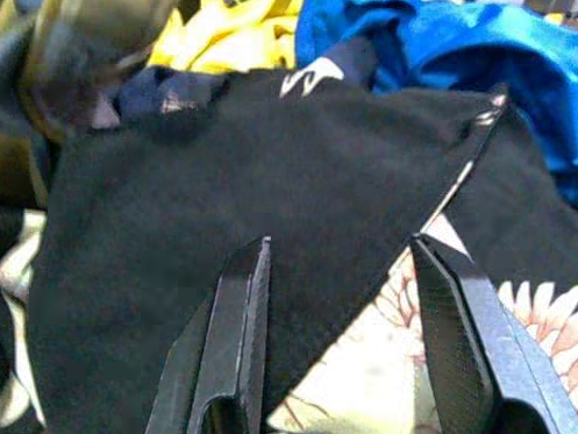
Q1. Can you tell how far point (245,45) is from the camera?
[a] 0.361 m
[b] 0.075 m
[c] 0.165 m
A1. [a] 0.361 m

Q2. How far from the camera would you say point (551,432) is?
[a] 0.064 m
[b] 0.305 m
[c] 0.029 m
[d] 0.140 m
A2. [a] 0.064 m

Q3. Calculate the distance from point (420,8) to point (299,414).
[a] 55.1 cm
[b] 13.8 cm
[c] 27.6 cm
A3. [c] 27.6 cm

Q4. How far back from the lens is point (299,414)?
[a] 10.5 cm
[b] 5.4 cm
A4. [a] 10.5 cm

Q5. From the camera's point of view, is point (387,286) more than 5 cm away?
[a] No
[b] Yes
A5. [b] Yes

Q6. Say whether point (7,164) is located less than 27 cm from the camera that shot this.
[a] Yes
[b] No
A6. [a] Yes

